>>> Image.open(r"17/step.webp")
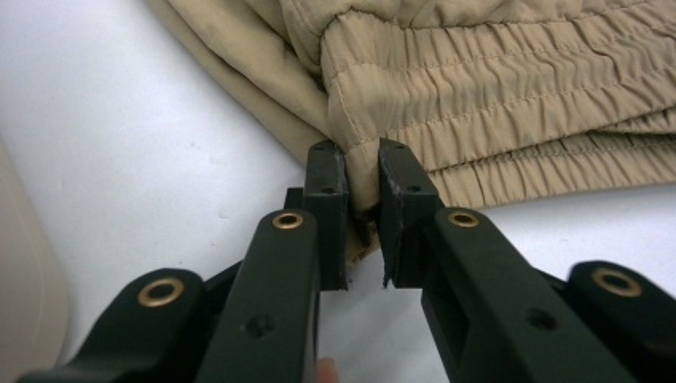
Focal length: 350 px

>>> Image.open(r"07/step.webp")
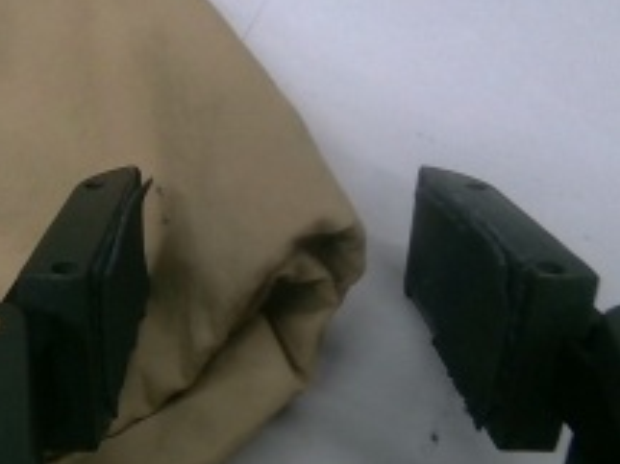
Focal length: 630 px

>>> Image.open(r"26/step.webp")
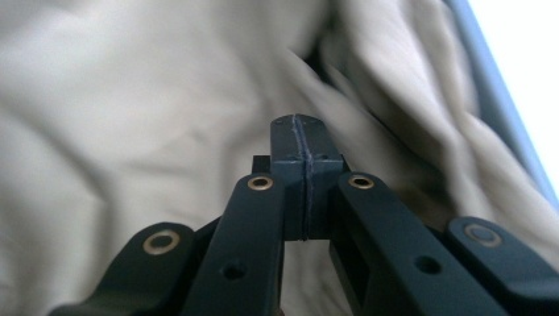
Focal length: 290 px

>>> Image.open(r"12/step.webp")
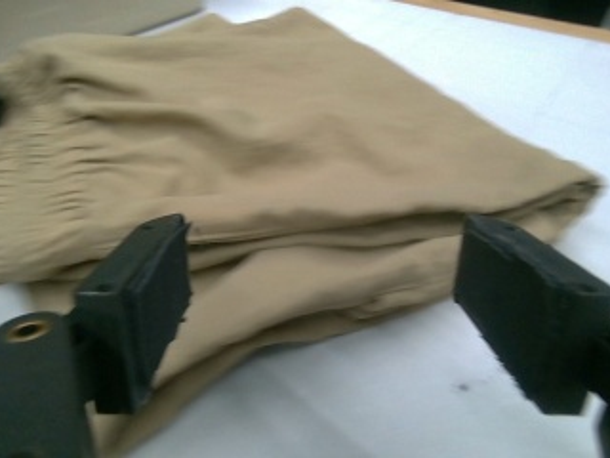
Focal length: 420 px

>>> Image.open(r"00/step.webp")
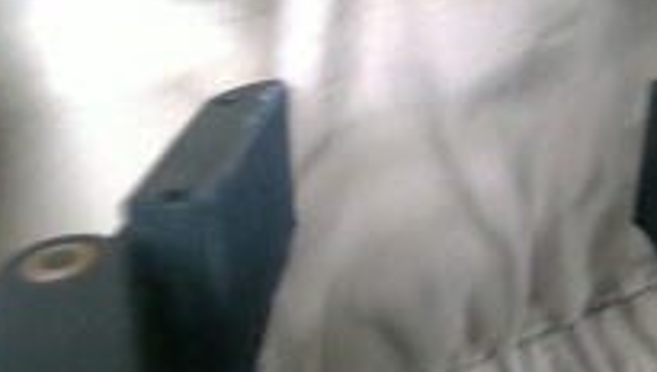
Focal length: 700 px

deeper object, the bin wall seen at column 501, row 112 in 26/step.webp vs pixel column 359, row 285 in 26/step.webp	bin wall seen at column 501, row 112 in 26/step.webp
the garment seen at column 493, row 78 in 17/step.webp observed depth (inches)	4
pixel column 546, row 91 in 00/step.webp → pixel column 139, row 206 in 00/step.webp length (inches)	3
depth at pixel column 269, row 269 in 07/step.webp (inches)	3
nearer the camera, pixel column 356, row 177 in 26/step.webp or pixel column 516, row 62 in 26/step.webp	pixel column 356, row 177 in 26/step.webp
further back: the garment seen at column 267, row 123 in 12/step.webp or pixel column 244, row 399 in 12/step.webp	garment seen at column 267, row 123 in 12/step.webp
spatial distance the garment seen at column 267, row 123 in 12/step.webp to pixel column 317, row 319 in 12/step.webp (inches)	5
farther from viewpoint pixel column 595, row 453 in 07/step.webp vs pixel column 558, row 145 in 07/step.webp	pixel column 558, row 145 in 07/step.webp
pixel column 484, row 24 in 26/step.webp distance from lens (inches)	6
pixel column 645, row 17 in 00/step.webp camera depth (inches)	5
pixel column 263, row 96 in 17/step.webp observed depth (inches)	4
